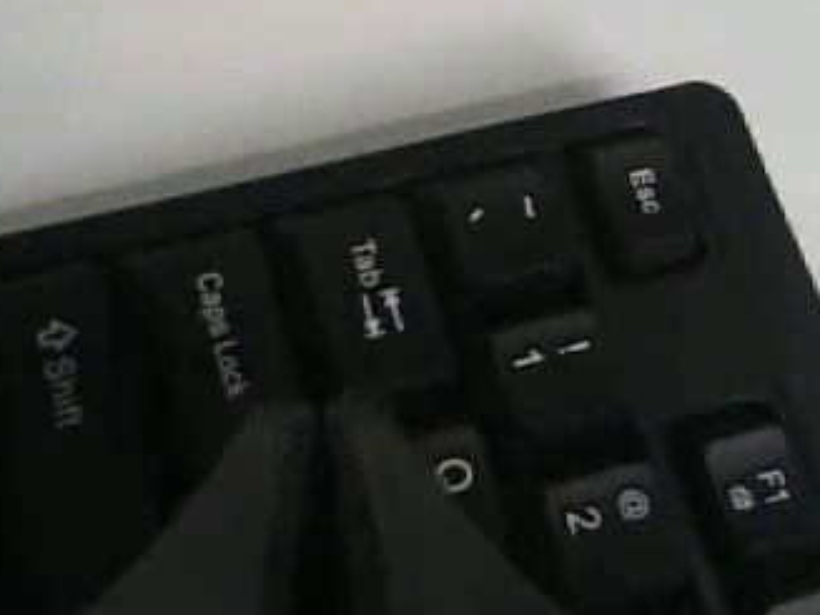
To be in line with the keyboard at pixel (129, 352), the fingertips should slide 2.1 cm left.
